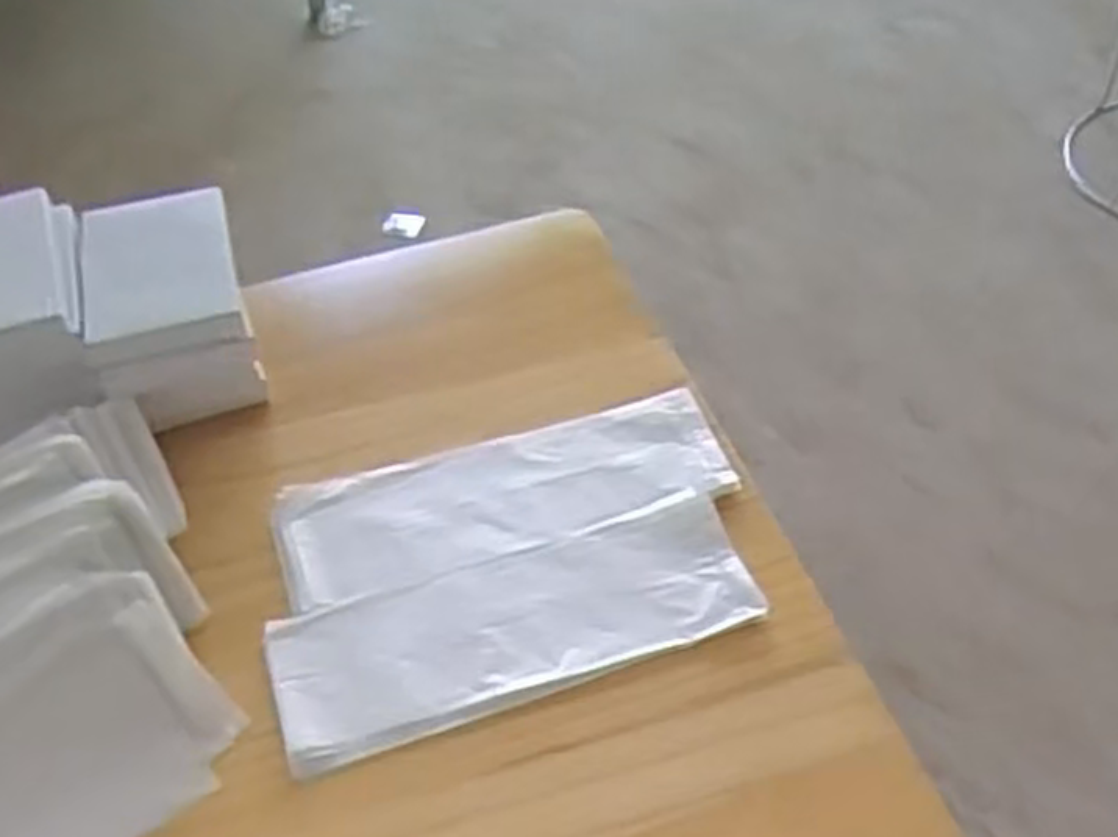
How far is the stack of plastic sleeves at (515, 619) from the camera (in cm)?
62.6
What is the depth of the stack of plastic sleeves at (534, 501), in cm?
69.1
